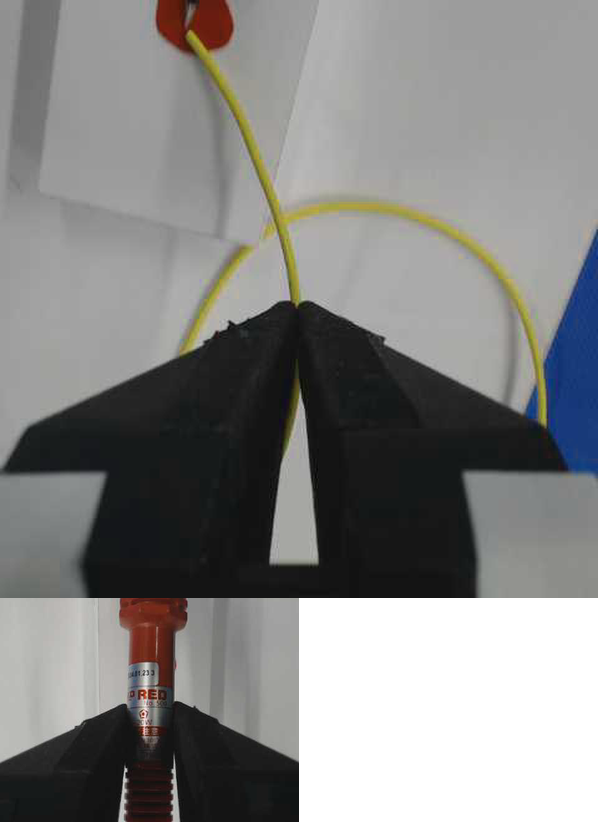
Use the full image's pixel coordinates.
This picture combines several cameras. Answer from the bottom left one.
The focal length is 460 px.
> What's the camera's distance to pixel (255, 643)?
24.5 centimeters
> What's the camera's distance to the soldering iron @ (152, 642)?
15.4 centimeters
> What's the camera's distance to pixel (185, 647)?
22.9 centimeters
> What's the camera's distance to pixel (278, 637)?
24.7 centimeters
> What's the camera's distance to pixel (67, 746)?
10.0 centimeters
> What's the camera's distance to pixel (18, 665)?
22.4 centimeters
